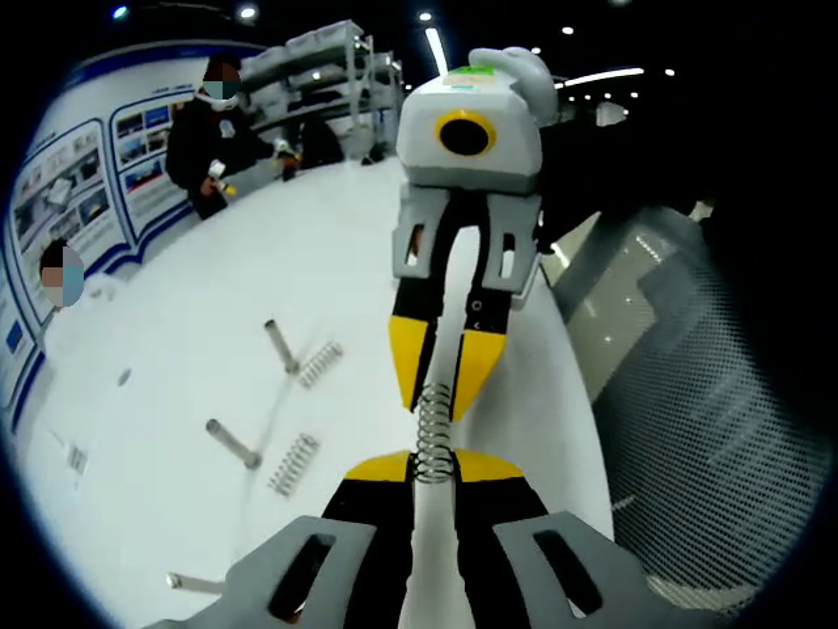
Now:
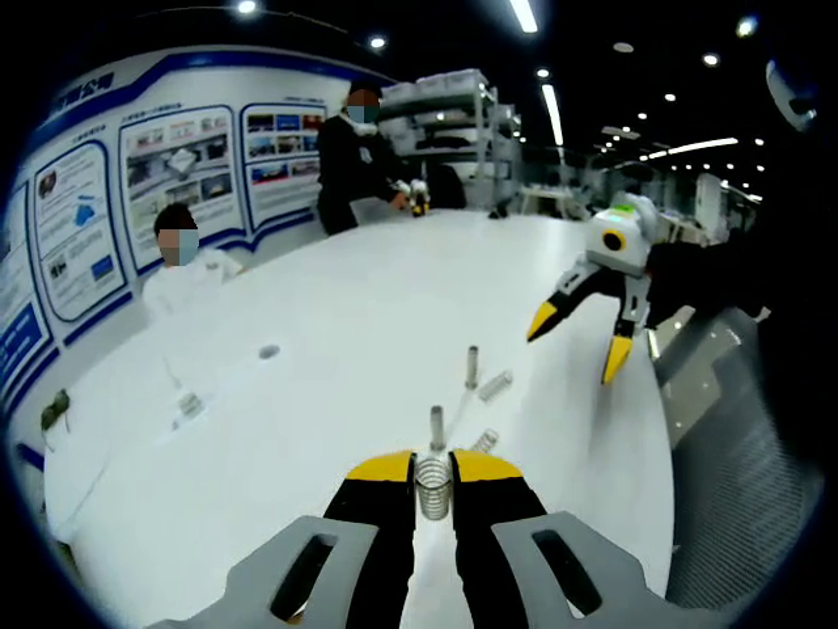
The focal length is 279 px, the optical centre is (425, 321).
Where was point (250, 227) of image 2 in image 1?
[133, 238]
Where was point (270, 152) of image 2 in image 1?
[141, 153]
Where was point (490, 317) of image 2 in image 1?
[331, 272]
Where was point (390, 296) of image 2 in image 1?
[231, 276]
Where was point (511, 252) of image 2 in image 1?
[375, 193]
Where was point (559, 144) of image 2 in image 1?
hidden
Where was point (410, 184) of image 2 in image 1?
[276, 148]
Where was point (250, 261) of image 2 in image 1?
[139, 273]
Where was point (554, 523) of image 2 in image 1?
on the gripper
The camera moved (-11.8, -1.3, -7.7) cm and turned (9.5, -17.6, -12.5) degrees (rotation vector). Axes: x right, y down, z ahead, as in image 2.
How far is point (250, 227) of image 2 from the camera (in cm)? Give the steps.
Match in image 1: (133, 238)
Lens distortion: too large to triangulate
Estimated depth ≈ 178.3 cm
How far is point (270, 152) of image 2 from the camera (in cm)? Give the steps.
Match in image 1: (141, 153)
Lens distortion: too large to triangulate
Estimated depth ≈ 169.1 cm
